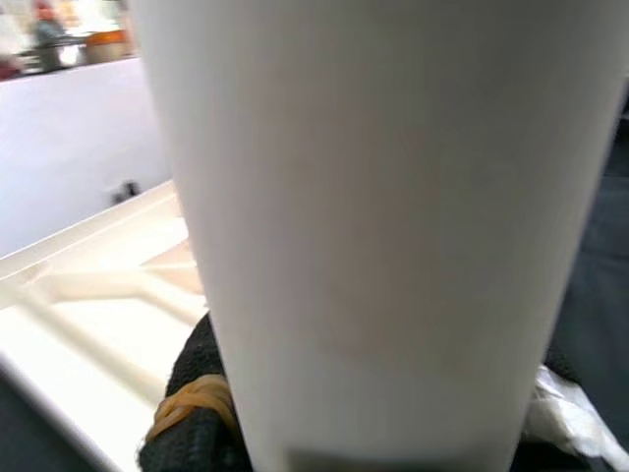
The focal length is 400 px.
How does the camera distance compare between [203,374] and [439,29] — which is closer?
[439,29]

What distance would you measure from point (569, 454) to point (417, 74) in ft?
0.216

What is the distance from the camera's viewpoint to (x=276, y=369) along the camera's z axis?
0.067 metres

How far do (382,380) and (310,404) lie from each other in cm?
1.5

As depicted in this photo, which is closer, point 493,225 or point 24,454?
point 493,225

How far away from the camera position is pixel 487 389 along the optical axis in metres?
0.063

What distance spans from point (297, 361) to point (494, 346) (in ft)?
0.100

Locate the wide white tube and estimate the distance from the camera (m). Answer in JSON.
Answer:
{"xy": [373, 197], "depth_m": 0.054}

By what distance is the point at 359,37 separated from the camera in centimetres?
5.0

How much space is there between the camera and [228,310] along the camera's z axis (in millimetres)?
68

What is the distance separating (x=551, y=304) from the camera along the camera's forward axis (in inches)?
2.66

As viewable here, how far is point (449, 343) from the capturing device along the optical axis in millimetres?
57

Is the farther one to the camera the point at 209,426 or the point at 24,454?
the point at 24,454

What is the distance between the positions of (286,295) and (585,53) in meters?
0.052

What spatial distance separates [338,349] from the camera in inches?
2.39

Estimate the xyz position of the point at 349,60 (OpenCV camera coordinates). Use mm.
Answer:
(4, -22, 51)

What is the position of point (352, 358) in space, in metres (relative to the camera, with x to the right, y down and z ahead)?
(0.005, 0.019, 0.060)

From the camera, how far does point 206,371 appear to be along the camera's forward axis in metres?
0.078
